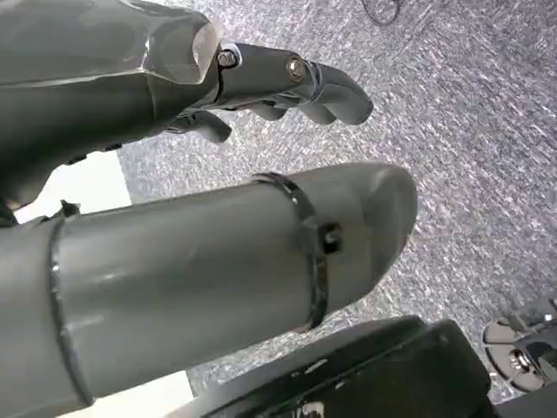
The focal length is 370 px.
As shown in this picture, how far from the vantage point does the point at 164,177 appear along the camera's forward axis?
3.225 feet

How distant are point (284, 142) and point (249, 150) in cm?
9.4

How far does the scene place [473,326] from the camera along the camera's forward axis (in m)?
0.480

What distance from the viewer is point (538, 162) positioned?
17.13 inches

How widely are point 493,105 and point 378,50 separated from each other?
0.652 ft

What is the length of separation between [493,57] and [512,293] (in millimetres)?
295

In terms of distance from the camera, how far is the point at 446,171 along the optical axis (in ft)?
1.661

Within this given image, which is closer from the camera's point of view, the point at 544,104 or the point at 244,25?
the point at 544,104

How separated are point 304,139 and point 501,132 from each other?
31.5 cm

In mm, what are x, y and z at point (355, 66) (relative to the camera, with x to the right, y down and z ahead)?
(125, -231, 607)

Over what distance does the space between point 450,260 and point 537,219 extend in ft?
0.371

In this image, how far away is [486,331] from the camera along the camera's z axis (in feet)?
1.522

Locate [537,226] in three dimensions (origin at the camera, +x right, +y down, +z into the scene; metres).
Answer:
(0.303, 0.021, 0.435)

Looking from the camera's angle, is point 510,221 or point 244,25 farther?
point 244,25

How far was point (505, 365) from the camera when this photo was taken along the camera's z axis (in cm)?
43.0

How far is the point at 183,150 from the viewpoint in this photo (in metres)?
0.929

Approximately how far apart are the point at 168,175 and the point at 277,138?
1.259 feet

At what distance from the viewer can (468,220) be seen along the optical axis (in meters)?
0.486

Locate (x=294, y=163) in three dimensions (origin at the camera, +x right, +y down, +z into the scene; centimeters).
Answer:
(2.9, -8.4, 68.6)

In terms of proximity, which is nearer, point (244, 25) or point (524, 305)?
point (524, 305)

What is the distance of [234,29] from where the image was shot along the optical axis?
0.816m
